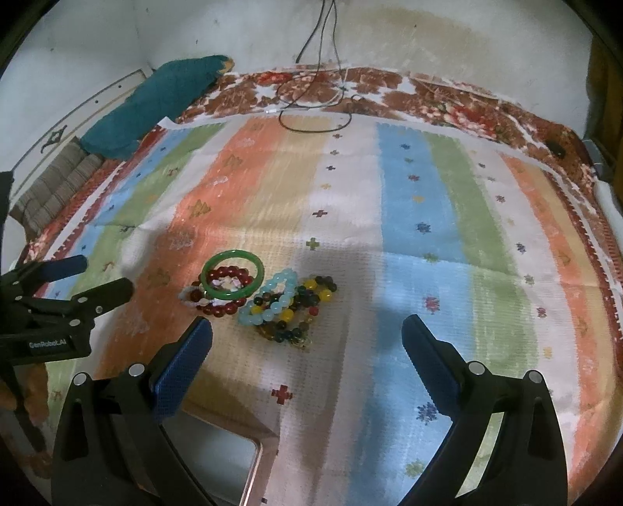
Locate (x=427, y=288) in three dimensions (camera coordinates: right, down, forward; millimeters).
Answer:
(129, 37, 242)

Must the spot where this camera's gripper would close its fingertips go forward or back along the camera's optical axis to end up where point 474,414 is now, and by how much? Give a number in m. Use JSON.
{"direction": "back", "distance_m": 0.084}

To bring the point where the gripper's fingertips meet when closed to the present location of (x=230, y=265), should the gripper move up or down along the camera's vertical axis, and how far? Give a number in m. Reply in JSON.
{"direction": "up", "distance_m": 0.023}

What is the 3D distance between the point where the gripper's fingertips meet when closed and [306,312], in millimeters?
115

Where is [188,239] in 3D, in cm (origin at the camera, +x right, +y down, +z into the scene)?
(-17.4, -2.2, 30.9)

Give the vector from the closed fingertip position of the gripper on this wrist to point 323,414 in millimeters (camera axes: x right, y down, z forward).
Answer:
(10, 104, 49)

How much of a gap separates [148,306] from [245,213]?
185 millimetres

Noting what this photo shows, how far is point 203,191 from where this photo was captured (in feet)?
1.208

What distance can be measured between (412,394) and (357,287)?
126 mm

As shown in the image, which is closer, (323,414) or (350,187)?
(323,414)

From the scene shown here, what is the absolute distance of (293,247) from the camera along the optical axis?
28.8 cm

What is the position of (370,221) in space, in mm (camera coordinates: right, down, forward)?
(78, -44, 307)

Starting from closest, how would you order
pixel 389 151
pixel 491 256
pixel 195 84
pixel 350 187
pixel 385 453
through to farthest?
pixel 385 453
pixel 491 256
pixel 350 187
pixel 389 151
pixel 195 84

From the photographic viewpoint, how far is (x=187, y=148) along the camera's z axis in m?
0.482

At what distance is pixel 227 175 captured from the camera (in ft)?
1.280

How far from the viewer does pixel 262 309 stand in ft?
0.764

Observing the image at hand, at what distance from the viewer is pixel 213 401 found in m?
0.188

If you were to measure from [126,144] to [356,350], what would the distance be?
2.650 feet

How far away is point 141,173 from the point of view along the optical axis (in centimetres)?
44.5

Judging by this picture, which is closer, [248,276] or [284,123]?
[248,276]

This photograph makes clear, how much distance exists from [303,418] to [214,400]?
0.288ft

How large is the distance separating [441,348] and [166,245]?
346mm

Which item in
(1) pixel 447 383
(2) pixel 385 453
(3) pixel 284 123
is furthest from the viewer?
(3) pixel 284 123

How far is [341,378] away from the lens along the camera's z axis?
0.649 feet

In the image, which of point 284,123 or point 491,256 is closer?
point 491,256

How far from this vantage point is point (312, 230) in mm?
302

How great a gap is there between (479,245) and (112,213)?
0.660 m
